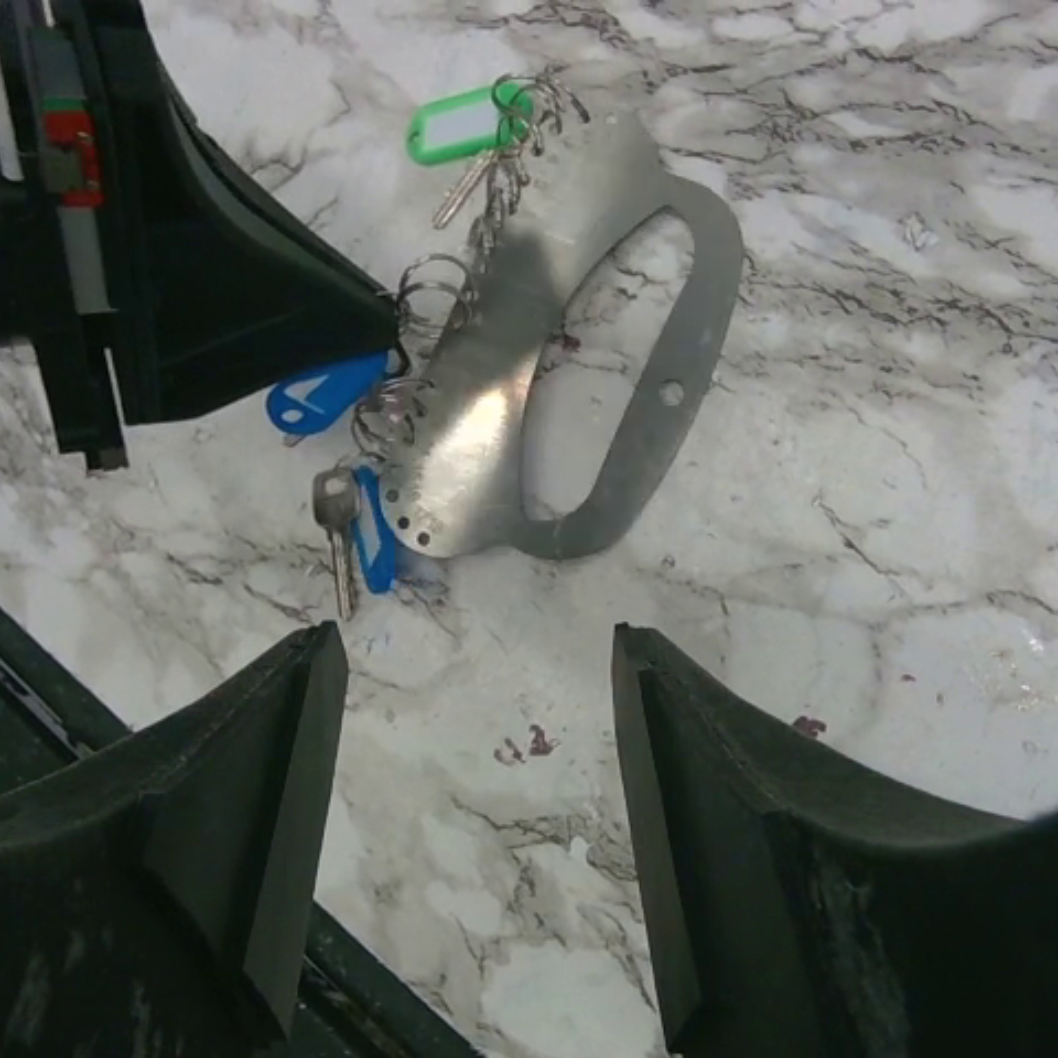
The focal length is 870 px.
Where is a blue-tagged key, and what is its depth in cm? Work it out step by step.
Pixel: (307, 402)
Endpoints: (270, 416), (383, 378)
Size in the image = sqrt((383 - 270)^2 + (416 - 378)^2) = 119 px
Physical size: about 4.0 cm
Distance = focal length * physical size / size in the image = 870 * 4.0 / 119 = 29.2 cm
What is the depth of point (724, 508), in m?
0.252
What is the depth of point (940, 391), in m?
0.231
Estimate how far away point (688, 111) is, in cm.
26.8
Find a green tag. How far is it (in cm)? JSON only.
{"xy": [459, 126], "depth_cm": 30.1}
